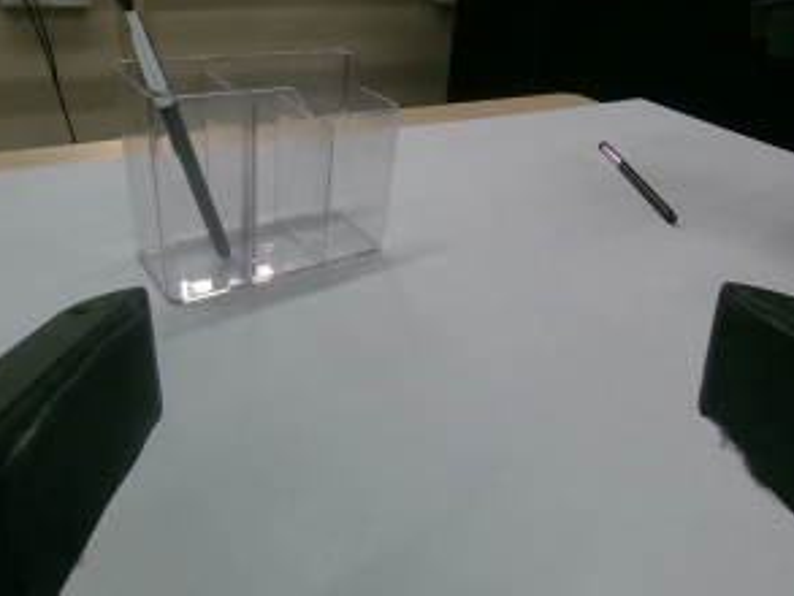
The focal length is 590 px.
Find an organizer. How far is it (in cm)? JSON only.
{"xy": [294, 131], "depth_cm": 26.9}
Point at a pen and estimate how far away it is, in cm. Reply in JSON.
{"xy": [616, 158], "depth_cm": 50.9}
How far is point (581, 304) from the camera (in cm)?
31.9
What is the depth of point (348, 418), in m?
0.233
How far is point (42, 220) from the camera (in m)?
0.337
